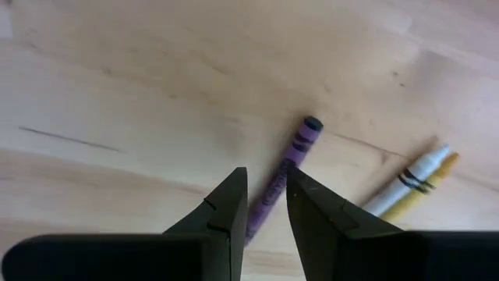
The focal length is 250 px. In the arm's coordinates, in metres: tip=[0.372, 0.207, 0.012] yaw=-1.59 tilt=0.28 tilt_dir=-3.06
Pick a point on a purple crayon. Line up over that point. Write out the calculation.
Purple crayon: pixel (293, 156)
Spot straight below the gripper: (269, 164)
Error right in the picture ≈ 0.011 m
Error up in the picture ≈ 0.006 m
Picture right, in the arm's axes = (cos(yaw), sin(yaw)) = (cos(-1.59), sin(-1.59)) = (-0.019, -1.000)
Picture up, in the arm's axes = (-sin(yaw), cos(yaw)) = (1.000, -0.019)
Move = error right × picture right + error up × picture up = 0.011 × (-0.019, -1.000) + 0.006 × (1.000, -0.019) = (0.006, -0.011) m
New position = tip + move = (0.372, 0.207) + (0.006, -0.011) = (0.378, 0.196) m
Length of the move = √(0.006² + (-0.011)²) = 0.013 m
Lined up to begin with (within 0.02 m)? 0.013 < 0.02, so yes
